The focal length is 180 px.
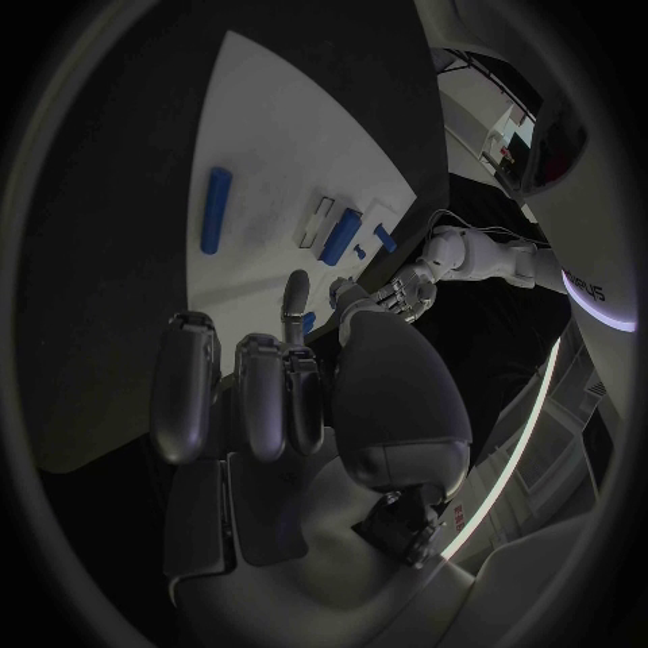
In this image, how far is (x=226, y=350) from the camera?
0.249 metres

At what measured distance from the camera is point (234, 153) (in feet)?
0.279

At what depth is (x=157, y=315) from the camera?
0.123m

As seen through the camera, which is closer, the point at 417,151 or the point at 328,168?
the point at 328,168

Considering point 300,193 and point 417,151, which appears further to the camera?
point 417,151

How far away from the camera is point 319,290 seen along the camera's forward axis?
33.1 centimetres

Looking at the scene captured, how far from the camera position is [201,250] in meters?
0.108

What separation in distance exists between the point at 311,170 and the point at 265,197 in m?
0.043

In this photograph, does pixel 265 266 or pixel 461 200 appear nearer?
pixel 265 266

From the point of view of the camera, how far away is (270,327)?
0.296 m

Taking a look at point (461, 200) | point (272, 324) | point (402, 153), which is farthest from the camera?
point (461, 200)

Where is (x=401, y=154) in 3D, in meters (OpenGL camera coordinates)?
(0.107, 0.175, -0.182)

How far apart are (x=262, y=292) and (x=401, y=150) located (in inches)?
9.00

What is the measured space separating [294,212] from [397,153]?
5.92 inches

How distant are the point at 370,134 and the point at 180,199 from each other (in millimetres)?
168

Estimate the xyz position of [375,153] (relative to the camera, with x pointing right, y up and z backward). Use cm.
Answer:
(6.1, 14.7, -15.8)

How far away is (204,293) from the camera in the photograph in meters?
0.148

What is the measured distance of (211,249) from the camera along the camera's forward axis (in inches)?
4.24

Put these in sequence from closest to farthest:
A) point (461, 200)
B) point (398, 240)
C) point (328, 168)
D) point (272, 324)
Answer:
1. point (328, 168)
2. point (272, 324)
3. point (398, 240)
4. point (461, 200)

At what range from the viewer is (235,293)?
0.591 ft

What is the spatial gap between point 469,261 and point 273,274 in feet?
1.505

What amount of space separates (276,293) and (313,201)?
111mm

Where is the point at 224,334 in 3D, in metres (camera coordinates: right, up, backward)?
(-0.123, -0.011, -0.218)
